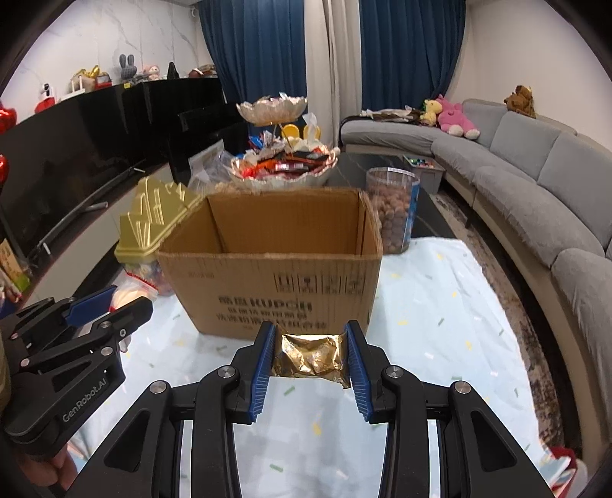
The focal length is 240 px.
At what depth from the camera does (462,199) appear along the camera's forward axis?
4.829ft

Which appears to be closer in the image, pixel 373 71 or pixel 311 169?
pixel 311 169

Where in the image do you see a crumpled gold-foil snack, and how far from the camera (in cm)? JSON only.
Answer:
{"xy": [310, 356], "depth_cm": 10.0}

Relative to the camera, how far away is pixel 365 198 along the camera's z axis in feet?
0.937

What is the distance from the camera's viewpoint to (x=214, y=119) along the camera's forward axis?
1700 mm

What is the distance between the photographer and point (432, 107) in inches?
70.98

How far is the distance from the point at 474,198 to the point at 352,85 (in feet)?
6.096

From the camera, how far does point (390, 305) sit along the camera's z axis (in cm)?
33.7

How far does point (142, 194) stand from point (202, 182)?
0.710ft

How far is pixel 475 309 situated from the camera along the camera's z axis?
0.308 metres

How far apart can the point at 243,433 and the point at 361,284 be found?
0.685 ft

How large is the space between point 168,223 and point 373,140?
1.742 metres

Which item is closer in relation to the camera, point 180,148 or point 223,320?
point 223,320

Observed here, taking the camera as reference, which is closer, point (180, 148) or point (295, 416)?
point (295, 416)

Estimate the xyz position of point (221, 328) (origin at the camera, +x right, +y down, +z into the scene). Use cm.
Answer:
(-11.6, 8.5, 28.8)

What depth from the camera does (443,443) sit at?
4.7 cm

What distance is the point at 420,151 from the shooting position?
1597 mm

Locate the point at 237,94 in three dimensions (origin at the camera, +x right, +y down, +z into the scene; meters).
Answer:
(-0.824, -1.925, 2.093)
